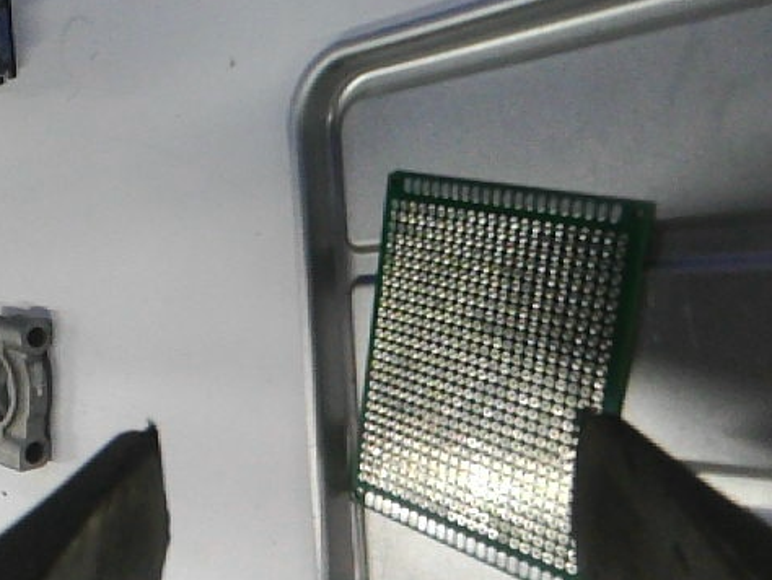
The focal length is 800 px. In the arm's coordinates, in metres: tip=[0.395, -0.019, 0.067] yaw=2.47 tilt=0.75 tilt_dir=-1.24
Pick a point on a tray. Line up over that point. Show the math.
Tray: pixel (694, 77)
Going straight down, the gripper lands at: (547, 422)
Offset right in the image ~ 0.029 m
Offset up in the image ~ 0.064 m
Image right, in the arm's axes = (cos(yaw), sin(yaw)) = (cos(2.47), sin(2.47)) = (-0.783, 0.622)
Image up, in the arm's axes = (-sin(yaw), cos(yaw)) = (-0.622, -0.783)
Move = offset right * image right + offset up * image up = 0.029 * (-0.783, 0.622) + 0.064 * (-0.622, -0.783) = (-0.063, -0.032) m
Goal = tip + move = (0.395, -0.019) + (-0.063, -0.032) = (0.332, -0.051) m
Distance to move = sqrt((-0.063)**2 + (-0.032)**2) = 0.071 m
Already lined up (within 0.02 m)? 0.071 >= 0.02, so no
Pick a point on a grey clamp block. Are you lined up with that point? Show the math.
Grey clamp block: pixel (10, 367)
Going straight down, the gripper lands at: (547, 422)
Offset right in the image ~ -0.199 m
Offset up in the image ~ 0.001 m
Image right, in the arm's axes = (cos(yaw), sin(yaw)) = (cos(2.47), sin(2.47)) = (-0.783, 0.622)
Image up, in the arm's axes = (-sin(yaw), cos(yaw)) = (-0.622, -0.783)
Move = offset right * image right + offset up * image up = -0.199 * (-0.783, 0.622) + 0.001 * (-0.622, -0.783) = (0.155, -0.125) m
Goal = tip + move = (0.395, -0.019) + (0.155, -0.125) = (0.550, -0.144) m
Distance to move = sqrt(0.155**2 + (-0.125)**2) = 0.199 m
Lined up (within 0.02 m)? 0.199 >= 0.02, so no
